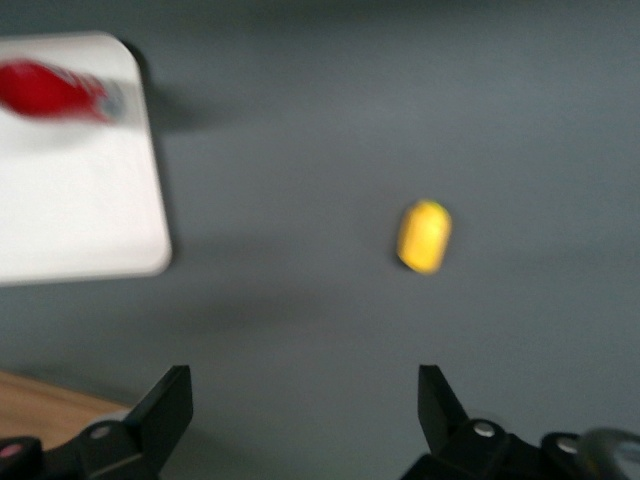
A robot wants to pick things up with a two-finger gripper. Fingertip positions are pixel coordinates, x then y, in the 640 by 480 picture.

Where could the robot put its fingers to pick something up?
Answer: [[384, 225], [451, 245]]

